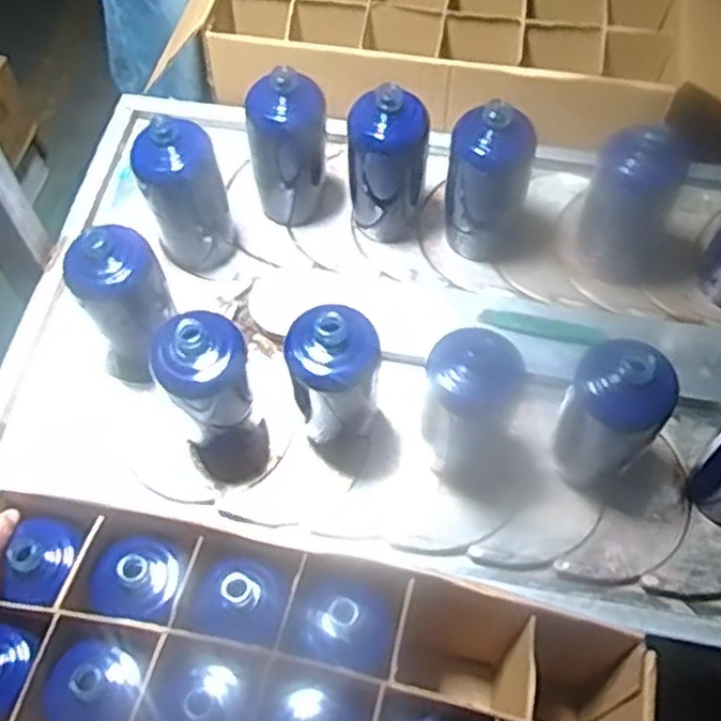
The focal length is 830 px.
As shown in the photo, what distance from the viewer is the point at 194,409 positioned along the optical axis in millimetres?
769

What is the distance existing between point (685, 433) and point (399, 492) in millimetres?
280

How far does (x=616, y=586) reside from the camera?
0.746 meters

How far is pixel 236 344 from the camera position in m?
0.681

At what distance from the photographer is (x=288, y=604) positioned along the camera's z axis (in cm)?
64.8

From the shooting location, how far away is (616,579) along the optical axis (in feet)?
2.386

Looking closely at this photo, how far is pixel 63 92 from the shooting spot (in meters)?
2.004

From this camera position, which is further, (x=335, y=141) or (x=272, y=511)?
(x=335, y=141)

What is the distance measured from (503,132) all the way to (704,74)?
29.3cm

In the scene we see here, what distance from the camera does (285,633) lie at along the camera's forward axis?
0.639 m

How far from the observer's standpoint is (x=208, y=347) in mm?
674

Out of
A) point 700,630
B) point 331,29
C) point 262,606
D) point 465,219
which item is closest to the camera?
point 262,606

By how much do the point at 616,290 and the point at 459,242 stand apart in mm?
174

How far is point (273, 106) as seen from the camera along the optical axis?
797mm

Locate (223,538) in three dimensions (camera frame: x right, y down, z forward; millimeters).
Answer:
(-112, 145, 675)

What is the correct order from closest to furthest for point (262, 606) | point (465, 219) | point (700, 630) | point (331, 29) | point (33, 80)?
point (262, 606) < point (700, 630) < point (465, 219) < point (331, 29) < point (33, 80)

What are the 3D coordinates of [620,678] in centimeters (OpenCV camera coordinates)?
(20.3, 24.8, 65.4)

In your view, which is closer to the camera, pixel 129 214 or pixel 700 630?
pixel 700 630

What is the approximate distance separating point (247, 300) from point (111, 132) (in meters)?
0.306

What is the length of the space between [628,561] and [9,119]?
1.399 metres

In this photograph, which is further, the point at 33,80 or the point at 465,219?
the point at 33,80

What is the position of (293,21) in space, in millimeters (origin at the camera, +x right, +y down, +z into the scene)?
(-80, -404, 977)

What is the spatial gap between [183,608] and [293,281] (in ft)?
1.247
